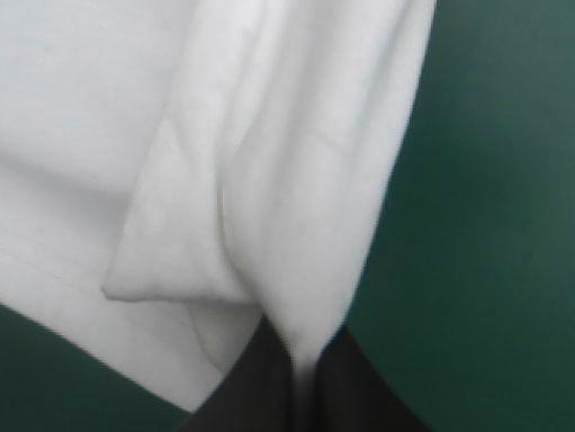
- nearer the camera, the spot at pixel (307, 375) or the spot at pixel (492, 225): the spot at pixel (307, 375)
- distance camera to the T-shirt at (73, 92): 19 centimetres
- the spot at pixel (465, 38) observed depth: 17 centimetres
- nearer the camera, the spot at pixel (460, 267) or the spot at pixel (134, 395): the spot at pixel (460, 267)
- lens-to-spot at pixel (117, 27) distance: 18 centimetres
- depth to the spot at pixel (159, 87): 18 centimetres
